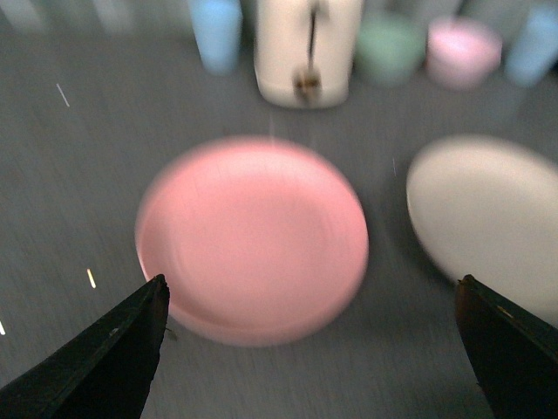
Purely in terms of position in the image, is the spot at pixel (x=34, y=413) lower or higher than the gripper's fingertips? lower
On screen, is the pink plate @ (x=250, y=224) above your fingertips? yes
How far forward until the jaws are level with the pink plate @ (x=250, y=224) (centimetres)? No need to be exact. 25
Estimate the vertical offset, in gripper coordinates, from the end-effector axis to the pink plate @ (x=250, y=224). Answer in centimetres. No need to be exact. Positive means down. 13
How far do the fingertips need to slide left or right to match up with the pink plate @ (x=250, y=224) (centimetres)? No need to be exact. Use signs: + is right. -4
